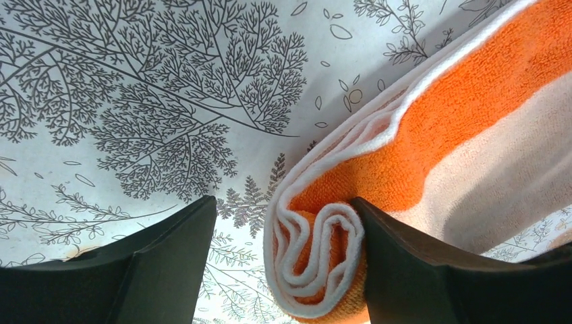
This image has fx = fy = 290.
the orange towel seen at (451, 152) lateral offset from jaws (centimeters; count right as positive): 9.3
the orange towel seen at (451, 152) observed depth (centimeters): 15.8
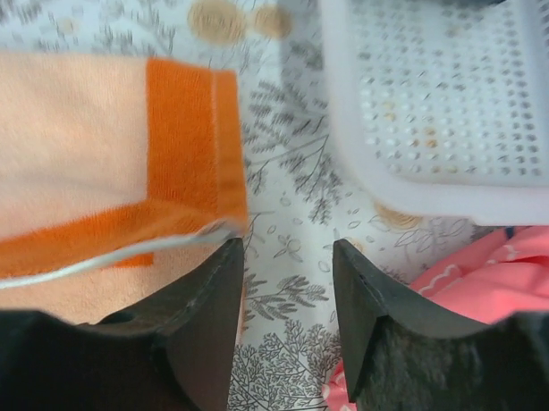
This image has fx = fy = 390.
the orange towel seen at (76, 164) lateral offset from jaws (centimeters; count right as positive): -12.6
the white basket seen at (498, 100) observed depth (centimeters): 31.4
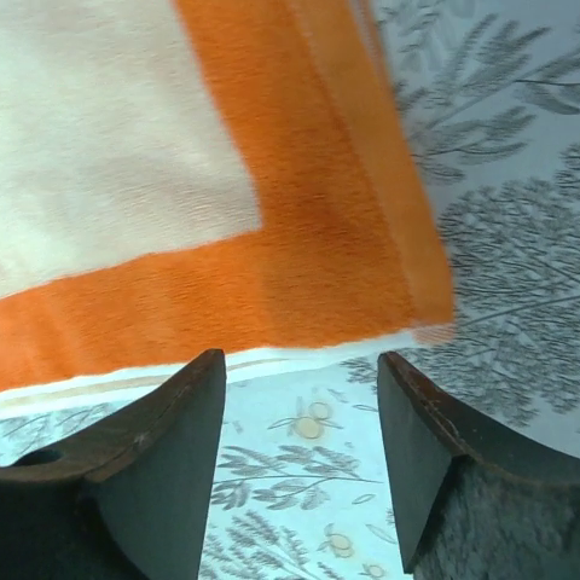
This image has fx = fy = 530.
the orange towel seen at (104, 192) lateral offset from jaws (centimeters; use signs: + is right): -7.8
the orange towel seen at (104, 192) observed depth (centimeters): 20.8
